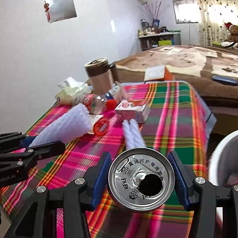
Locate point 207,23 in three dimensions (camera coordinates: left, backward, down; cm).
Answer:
(-146.1, -155.4, -169.2)

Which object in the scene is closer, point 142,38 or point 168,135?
point 168,135

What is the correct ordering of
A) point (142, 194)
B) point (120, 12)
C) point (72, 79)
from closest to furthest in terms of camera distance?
point (142, 194)
point (72, 79)
point (120, 12)

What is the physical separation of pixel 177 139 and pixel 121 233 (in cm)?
18.8

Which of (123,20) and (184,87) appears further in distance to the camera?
(123,20)

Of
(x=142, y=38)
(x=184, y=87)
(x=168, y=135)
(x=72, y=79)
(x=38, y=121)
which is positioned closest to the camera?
(x=168, y=135)

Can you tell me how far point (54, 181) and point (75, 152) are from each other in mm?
83

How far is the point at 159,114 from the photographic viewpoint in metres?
0.317

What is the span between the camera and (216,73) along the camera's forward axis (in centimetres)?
60.4

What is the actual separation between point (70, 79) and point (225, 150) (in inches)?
23.30

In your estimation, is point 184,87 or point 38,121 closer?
point 184,87

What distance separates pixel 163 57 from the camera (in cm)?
105.1

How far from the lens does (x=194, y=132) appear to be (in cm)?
23.5

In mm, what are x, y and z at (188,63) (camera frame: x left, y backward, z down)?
(-478, -811, -396)

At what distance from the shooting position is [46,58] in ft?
3.880

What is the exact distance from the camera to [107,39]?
5.597ft

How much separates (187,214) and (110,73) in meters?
0.461

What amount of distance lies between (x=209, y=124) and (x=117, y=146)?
1.281ft

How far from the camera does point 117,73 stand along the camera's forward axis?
1.440 ft

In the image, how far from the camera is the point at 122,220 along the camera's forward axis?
14.6cm

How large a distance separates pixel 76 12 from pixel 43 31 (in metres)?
0.503

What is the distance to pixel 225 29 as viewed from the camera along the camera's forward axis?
4.569ft

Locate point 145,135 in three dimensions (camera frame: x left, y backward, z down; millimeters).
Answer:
(-53, -271, 33)
